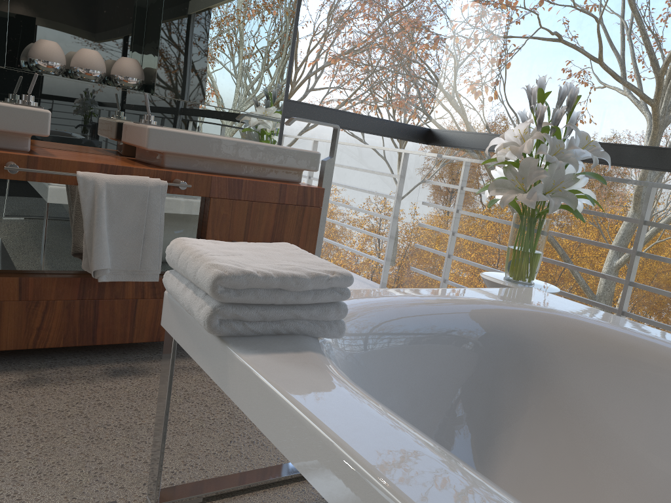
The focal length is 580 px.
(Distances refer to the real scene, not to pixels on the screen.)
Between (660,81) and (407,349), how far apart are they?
12905 millimetres

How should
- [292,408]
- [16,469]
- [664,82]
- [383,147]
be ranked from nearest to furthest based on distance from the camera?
1. [292,408]
2. [16,469]
3. [383,147]
4. [664,82]

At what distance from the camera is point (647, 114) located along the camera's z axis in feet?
49.3

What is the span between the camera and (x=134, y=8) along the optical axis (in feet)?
8.36

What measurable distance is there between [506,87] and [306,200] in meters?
3.55

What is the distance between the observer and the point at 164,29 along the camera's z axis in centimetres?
241

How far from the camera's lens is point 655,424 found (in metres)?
1.47

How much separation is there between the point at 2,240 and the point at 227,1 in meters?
1.37

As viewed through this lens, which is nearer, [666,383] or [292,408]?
[292,408]

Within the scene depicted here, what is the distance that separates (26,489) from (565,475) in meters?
1.32

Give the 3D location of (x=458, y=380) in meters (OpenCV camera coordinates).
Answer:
(0.34, 0.37, 1.60)

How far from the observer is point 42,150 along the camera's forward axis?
214 cm

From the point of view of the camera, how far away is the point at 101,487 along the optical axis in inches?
54.6

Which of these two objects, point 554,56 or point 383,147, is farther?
point 383,147

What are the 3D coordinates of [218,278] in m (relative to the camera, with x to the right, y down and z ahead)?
(-0.21, 0.06, 1.02)

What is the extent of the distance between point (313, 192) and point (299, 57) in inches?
123

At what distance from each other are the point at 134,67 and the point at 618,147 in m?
2.05

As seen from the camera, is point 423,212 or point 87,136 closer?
point 87,136

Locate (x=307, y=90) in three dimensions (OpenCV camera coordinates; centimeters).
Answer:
(-118, -660, 2462)

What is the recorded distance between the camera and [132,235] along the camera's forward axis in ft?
6.51

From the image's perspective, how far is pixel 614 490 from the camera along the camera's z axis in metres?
1.46

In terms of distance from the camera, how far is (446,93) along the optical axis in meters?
14.5

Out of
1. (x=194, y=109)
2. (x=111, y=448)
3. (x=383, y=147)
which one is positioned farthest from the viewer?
(x=383, y=147)
